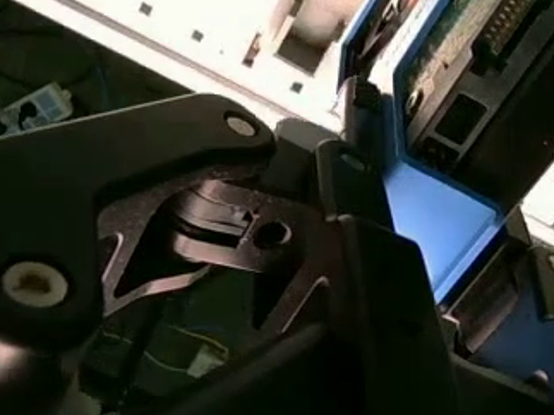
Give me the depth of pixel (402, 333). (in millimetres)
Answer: Approximately 82 millimetres
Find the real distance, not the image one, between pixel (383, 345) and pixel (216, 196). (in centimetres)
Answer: Approximately 4.0 centimetres
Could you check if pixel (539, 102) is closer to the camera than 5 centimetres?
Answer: No
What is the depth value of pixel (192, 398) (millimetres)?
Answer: Approximately 72 millimetres
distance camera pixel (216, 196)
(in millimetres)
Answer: Approximately 107 millimetres
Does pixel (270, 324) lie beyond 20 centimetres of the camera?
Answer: No
